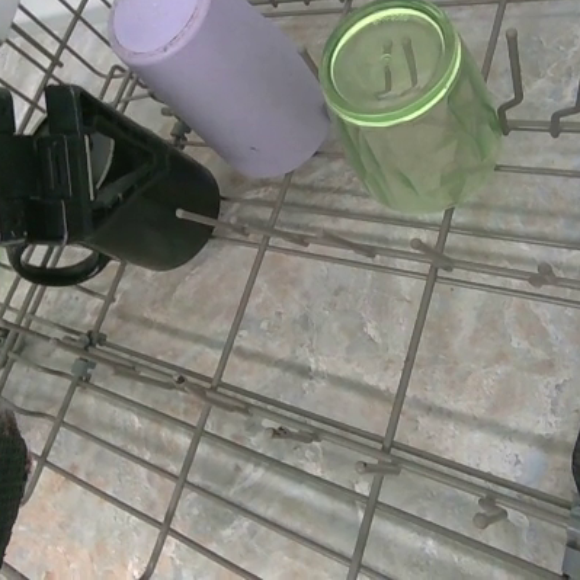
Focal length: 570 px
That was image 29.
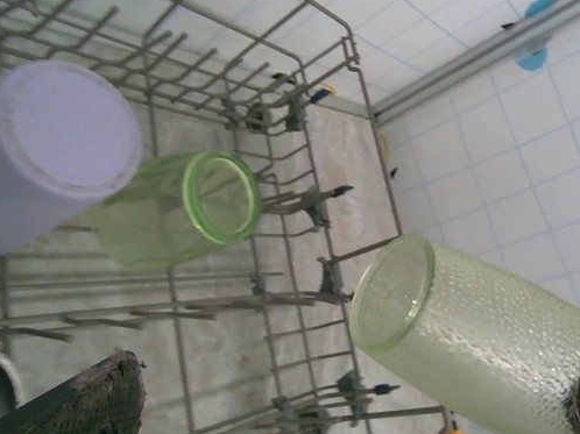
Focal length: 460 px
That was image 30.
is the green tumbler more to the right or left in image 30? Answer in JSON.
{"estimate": "left"}

